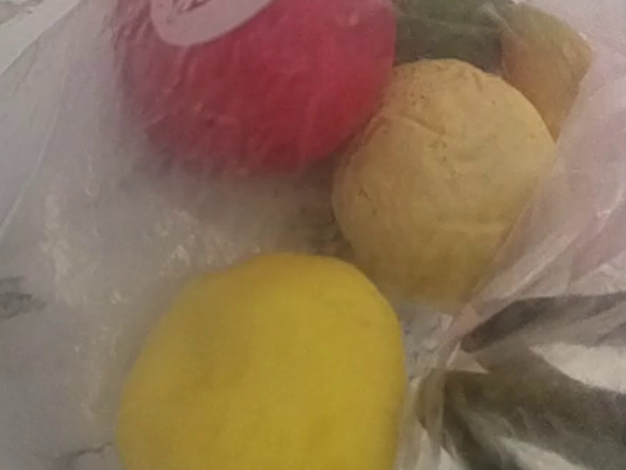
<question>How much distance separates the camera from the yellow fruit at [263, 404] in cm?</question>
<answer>10.0 centimeters.</answer>
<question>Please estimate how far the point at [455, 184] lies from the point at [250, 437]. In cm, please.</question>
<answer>8.2 centimeters.</answer>
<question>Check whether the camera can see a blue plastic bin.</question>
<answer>No.</answer>
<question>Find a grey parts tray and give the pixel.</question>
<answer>I can't spot any grey parts tray.</answer>
